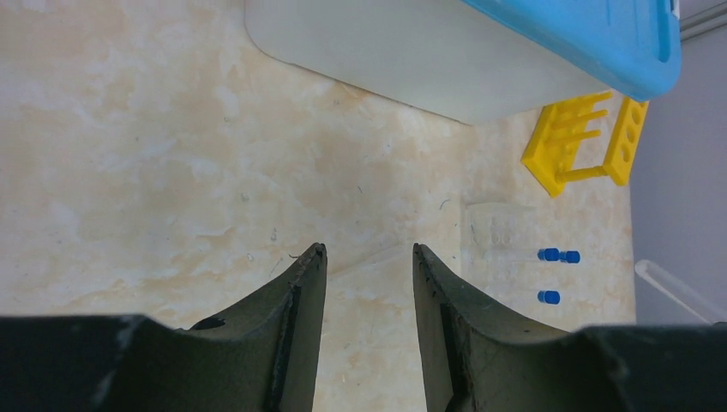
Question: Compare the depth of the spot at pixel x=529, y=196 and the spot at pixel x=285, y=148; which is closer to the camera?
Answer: The spot at pixel x=285, y=148

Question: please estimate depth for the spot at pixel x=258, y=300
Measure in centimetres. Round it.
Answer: Around 9 centimetres

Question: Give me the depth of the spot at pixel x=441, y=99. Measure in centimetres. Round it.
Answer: Around 36 centimetres

